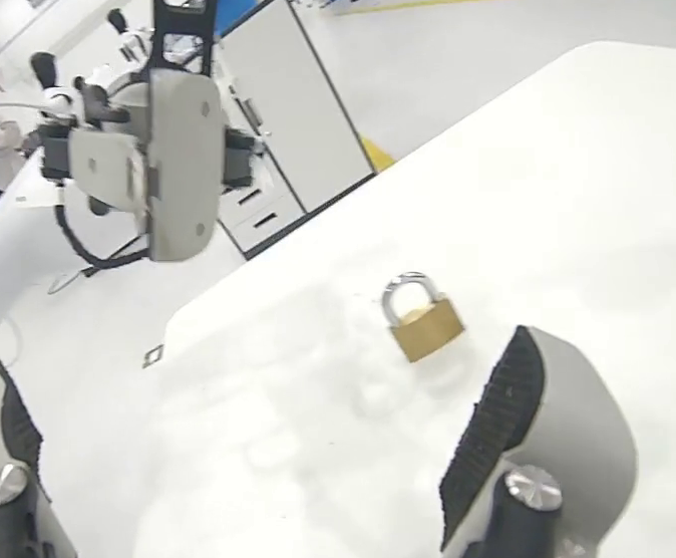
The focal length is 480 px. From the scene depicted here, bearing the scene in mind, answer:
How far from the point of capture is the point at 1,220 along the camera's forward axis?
41.8 centimetres

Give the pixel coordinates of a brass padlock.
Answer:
(423, 321)

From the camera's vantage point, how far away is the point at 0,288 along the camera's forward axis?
1.409 feet

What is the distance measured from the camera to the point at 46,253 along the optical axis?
1.418 feet

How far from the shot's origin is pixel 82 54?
5763 millimetres
